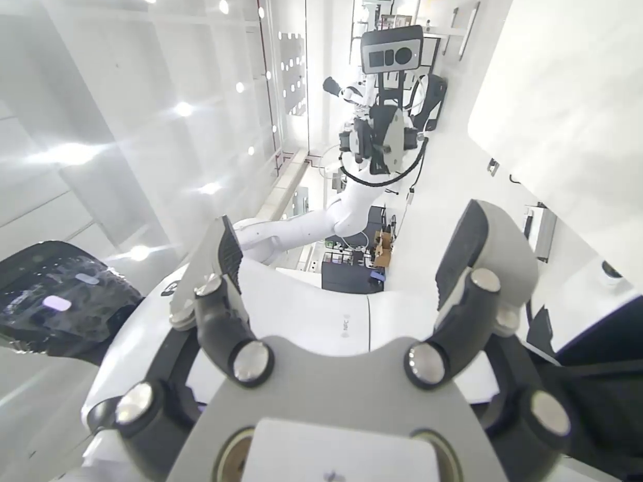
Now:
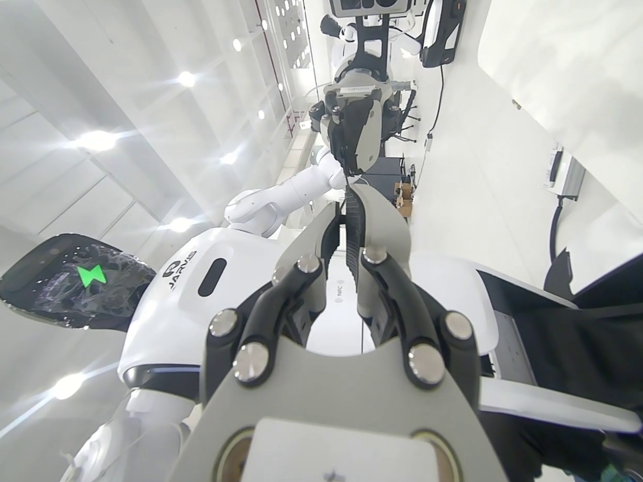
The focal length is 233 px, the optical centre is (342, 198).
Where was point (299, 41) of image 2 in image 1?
[298, 93]
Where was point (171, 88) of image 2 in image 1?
[165, 115]
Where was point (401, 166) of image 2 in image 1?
[382, 216]
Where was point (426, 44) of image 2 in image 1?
[413, 113]
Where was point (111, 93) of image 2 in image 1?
[103, 110]
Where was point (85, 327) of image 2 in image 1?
[43, 352]
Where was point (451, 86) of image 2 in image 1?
[432, 150]
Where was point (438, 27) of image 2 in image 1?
[424, 100]
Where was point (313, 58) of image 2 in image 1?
[308, 109]
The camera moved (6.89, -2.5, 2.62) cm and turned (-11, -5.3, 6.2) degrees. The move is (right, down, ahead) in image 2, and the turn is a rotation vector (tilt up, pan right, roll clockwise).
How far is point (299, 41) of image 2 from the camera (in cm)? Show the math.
Same point in image 1: (298, 93)
Lens distortion: small
Corrected for the turn = (298, 93) rotated by (11, 5.3, -6.2) degrees = (302, 41)
Disparity in x = 302 - 299 = 3 px, too small to triangulate
Estimated depth ~ 682.8 cm
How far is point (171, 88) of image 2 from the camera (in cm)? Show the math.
Same point in image 1: (165, 115)
Lens distortion: small
Corrected for the turn = (165, 115) rotated by (11, 5.3, -6.2) degrees = (174, 88)
Disparity in x = 174 - 171 = 3 px, too small to triangulate
Estimated depth ~ 439.6 cm
